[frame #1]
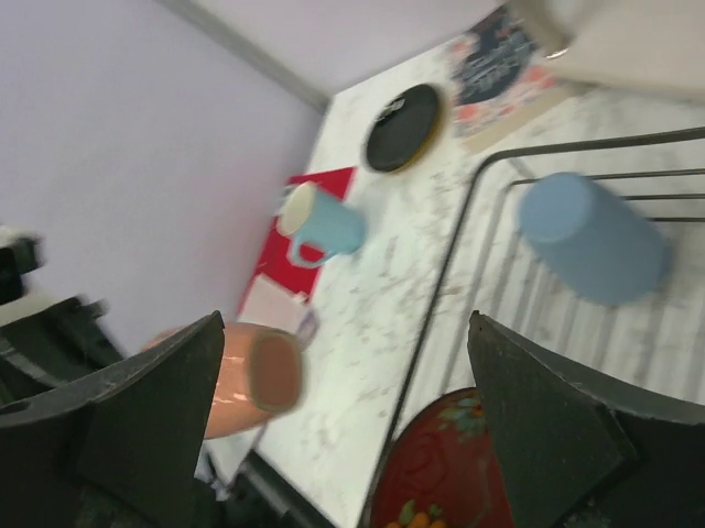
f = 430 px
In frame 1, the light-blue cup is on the right.
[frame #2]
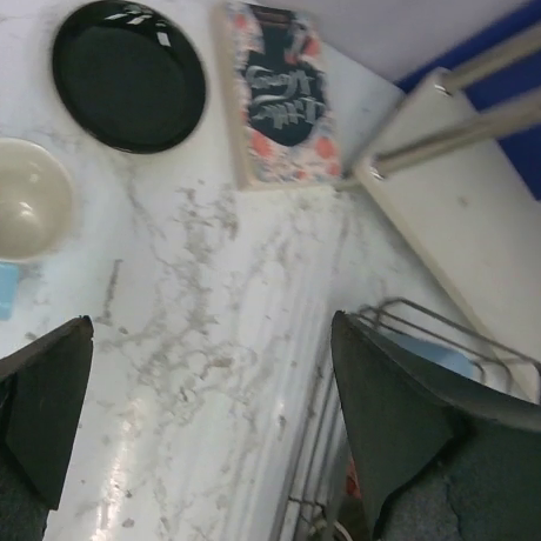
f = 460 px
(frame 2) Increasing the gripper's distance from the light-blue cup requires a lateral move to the right.
